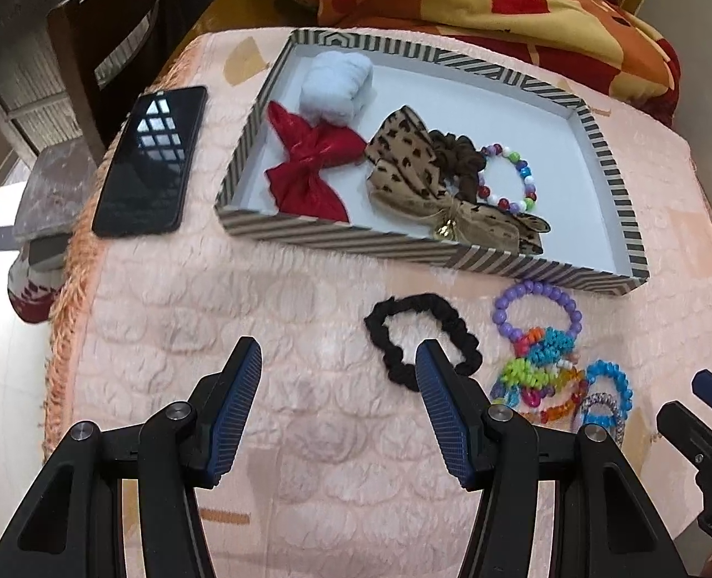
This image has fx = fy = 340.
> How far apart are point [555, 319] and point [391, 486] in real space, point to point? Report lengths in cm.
I'd say 16.2 cm.
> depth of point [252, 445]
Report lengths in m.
Estimated at 0.173 m.
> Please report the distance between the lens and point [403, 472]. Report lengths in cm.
It's 17.6 cm away.
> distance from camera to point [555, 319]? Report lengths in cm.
The camera is 22.2 cm from point [555, 319].
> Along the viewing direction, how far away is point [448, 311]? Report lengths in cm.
I'd say 20.1 cm.
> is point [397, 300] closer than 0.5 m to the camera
Yep.
